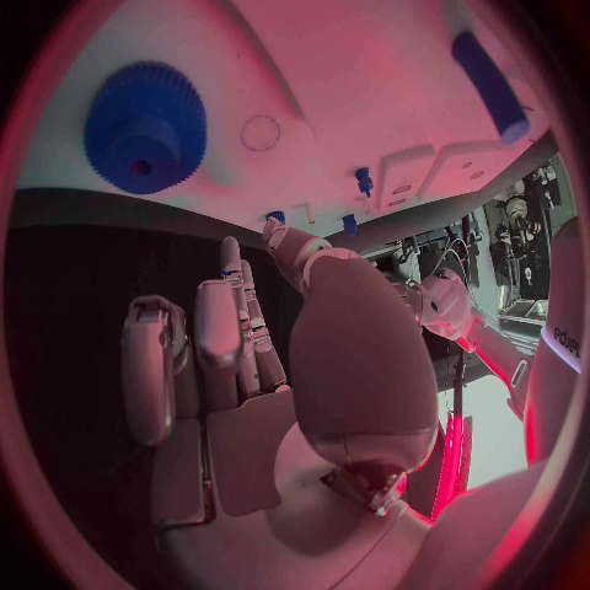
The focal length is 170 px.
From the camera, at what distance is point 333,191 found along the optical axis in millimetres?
162

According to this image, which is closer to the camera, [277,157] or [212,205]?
[277,157]

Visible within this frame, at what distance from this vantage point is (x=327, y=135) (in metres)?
0.090

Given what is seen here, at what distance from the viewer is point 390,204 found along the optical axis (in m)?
0.200

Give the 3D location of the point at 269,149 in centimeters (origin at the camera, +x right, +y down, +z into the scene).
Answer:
(-1.4, -7.7, 9.3)

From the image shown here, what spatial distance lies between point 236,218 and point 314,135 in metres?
0.109

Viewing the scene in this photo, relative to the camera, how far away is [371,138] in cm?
9.3

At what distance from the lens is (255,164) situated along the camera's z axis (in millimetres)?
102

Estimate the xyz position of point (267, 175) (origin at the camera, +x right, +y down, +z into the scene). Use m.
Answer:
(-0.018, -0.076, 0.117)

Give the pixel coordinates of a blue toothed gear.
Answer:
(146, 127)

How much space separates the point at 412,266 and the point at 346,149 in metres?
1.695

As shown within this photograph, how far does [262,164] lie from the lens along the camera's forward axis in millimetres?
104

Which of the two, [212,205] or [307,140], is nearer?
[307,140]

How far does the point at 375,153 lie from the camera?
109mm

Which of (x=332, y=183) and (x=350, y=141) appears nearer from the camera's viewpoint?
(x=350, y=141)

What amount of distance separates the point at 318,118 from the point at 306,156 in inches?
1.26

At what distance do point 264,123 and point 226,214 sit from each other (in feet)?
0.314

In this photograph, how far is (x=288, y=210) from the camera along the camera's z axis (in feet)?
0.604
